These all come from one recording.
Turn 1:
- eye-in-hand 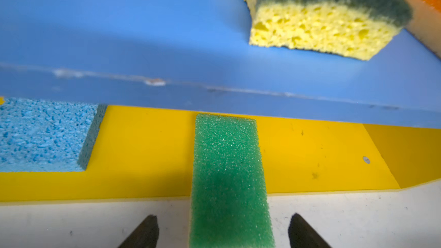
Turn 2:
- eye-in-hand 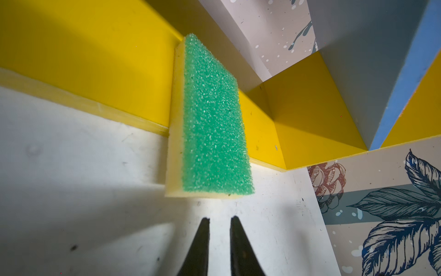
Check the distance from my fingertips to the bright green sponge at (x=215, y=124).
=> 6.0 centimetres
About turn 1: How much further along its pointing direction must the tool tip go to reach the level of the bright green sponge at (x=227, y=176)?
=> 5.8 centimetres
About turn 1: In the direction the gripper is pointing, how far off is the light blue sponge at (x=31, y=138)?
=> 6.1 centimetres
